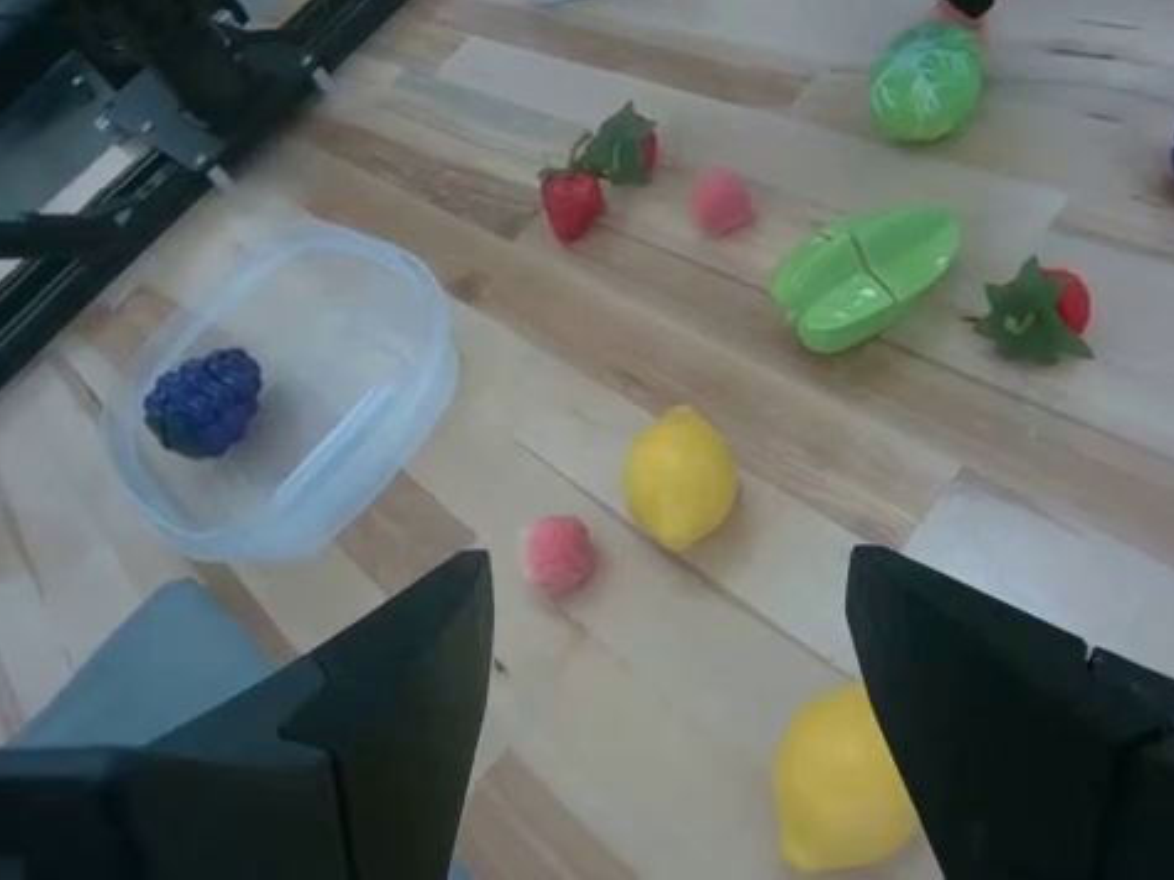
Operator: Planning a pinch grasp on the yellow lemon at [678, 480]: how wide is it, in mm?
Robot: 45 millimetres.
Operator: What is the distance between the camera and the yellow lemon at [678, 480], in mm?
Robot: 287 millimetres.
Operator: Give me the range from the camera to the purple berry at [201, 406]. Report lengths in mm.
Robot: 397 millimetres.
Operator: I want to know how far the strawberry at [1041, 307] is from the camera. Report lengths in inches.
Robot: 11 inches.
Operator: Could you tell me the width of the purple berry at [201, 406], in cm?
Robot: 6 centimetres.
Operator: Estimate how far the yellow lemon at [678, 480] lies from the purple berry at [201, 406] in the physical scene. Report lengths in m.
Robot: 0.25 metres.
